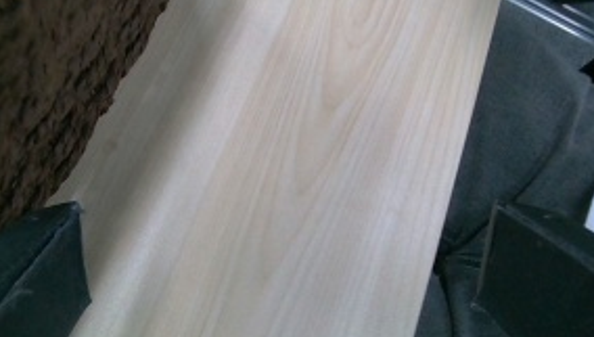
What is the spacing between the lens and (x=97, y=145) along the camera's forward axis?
0.569 ft

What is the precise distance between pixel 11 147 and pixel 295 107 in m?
0.130

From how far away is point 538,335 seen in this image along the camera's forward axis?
8.4cm

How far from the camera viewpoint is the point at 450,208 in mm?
338

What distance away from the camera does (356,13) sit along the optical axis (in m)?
0.239

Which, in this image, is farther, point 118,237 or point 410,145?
point 410,145

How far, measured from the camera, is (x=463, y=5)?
26.5 centimetres

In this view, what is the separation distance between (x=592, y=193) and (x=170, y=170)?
0.950ft

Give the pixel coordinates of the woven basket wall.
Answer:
(5,120)

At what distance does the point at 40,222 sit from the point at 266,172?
12.5 centimetres

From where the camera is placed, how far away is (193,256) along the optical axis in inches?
6.90

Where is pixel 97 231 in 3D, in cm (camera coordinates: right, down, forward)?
(-7.6, 2.4, 16.4)

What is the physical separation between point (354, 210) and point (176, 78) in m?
0.097

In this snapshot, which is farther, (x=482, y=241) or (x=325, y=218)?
(x=482, y=241)

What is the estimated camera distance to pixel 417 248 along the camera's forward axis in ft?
0.693

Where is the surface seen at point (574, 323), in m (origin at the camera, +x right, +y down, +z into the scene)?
(0.044, 0.025, 0.077)

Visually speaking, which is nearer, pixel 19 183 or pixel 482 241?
pixel 19 183

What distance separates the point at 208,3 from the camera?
210 mm
